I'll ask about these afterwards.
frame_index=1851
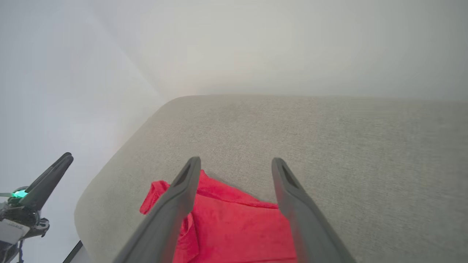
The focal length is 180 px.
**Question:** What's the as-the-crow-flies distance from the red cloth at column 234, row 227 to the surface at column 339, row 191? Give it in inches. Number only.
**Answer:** 5.4

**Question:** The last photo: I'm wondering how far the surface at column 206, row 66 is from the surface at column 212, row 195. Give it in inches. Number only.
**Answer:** 21.5

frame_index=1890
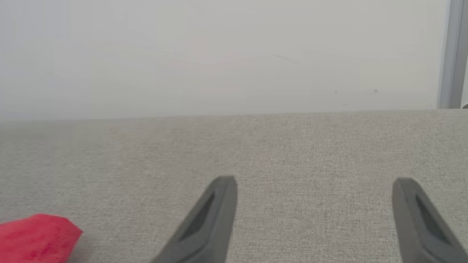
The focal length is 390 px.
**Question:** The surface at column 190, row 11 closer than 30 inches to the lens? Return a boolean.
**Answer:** true

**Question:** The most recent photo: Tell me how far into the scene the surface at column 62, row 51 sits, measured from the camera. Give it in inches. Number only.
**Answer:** 27.6

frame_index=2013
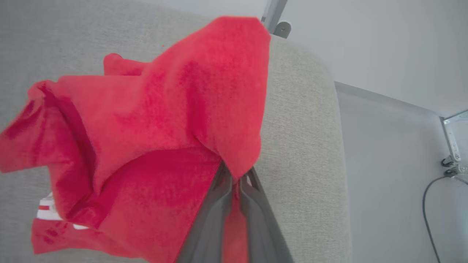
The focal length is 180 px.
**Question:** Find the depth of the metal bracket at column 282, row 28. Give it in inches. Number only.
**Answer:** 20.2

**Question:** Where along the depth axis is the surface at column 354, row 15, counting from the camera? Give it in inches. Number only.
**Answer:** 18.6

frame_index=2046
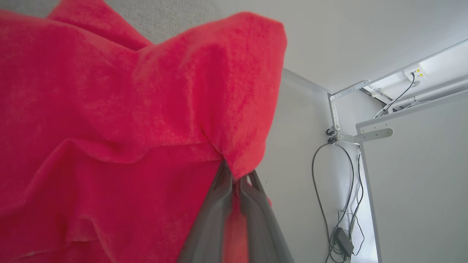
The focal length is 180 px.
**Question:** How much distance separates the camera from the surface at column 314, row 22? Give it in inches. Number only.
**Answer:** 23.5

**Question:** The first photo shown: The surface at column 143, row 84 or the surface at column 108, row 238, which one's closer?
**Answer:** surface at column 108, row 238

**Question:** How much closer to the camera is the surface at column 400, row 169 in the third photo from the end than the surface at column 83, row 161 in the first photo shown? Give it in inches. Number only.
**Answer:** 19.2

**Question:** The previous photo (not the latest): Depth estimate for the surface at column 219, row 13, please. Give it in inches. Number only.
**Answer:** 17.4

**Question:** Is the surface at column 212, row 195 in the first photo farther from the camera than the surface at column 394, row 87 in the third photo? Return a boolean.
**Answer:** false

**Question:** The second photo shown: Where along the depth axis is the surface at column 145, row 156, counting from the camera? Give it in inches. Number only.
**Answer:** 16.6

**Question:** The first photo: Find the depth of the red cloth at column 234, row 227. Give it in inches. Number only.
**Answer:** 7.8

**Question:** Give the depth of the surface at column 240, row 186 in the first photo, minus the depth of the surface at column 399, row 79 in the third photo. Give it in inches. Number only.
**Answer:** -15.2

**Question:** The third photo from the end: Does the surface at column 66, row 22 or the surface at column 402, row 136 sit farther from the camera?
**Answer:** surface at column 66, row 22

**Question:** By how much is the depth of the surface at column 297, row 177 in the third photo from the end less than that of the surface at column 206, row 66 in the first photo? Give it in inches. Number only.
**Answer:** 13.3

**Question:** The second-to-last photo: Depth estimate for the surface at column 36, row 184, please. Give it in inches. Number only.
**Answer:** 6.4

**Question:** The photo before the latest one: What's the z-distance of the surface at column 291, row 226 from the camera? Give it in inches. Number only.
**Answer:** 7.9

